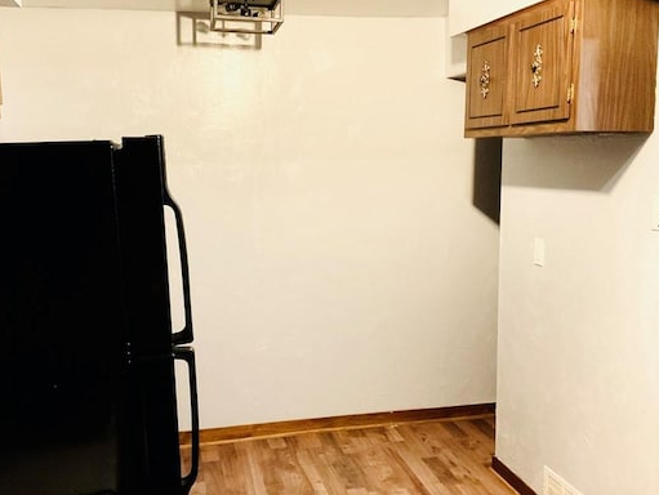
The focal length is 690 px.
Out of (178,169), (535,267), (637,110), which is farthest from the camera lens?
(178,169)

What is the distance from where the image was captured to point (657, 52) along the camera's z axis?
2.34m

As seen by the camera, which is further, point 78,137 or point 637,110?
point 78,137

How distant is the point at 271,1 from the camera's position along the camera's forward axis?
326 centimetres

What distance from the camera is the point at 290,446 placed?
148 inches

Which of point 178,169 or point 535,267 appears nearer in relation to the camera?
point 535,267

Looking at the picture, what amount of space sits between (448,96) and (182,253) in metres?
2.31

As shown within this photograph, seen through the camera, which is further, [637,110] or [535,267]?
[535,267]

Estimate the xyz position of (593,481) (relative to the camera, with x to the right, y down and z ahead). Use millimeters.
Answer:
(1021, 906, 2673)

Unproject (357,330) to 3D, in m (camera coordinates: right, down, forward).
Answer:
(0.16, 0.48, 3.98)

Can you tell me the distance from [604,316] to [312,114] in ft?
6.16

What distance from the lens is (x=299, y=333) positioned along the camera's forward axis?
3.90 m

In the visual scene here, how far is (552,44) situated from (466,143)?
1.54 metres

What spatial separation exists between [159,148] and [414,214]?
245cm

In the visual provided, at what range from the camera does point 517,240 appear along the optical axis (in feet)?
10.4

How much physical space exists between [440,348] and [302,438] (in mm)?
980

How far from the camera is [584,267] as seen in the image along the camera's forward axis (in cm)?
272

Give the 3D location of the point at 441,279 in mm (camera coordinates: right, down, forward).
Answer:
(659, 187, 4054)

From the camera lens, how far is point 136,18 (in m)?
3.47

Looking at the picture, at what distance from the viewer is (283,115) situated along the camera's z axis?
3.71 metres

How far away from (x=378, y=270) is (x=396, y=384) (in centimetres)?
71

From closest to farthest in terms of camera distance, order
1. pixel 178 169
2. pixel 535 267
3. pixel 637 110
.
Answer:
pixel 637 110 < pixel 535 267 < pixel 178 169

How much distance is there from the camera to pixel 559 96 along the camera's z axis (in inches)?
94.3
